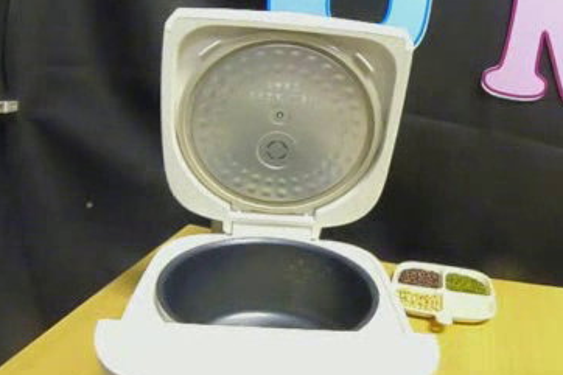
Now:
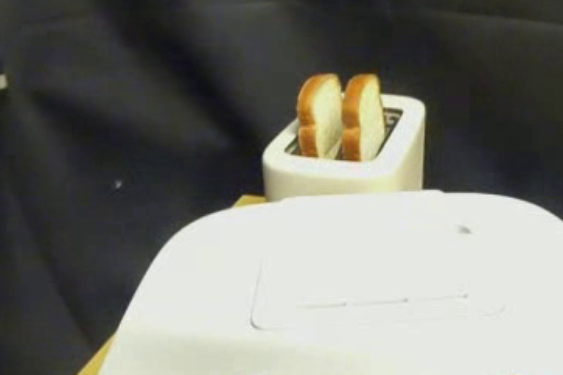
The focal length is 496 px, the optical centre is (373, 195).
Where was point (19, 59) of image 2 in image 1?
[31, 91]
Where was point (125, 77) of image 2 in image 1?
[111, 119]
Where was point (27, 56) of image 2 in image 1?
[37, 90]
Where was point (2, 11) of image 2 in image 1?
[25, 48]
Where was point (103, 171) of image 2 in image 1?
[79, 191]
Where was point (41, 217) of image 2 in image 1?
[21, 219]
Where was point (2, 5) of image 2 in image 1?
[25, 44]
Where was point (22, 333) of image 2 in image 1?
out of view
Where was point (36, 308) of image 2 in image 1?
[2, 294]
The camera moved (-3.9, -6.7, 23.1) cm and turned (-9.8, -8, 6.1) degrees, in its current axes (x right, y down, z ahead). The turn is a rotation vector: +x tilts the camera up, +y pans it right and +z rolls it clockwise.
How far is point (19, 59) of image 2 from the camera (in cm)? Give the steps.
Match in image 1: (31, 91)
Lens distortion: too large to triangulate
Estimated depth ≈ 60.4 cm
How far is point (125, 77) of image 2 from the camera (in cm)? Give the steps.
Match in image 1: (111, 119)
Lens distortion: too large to triangulate
Estimated depth ≈ 64.8 cm
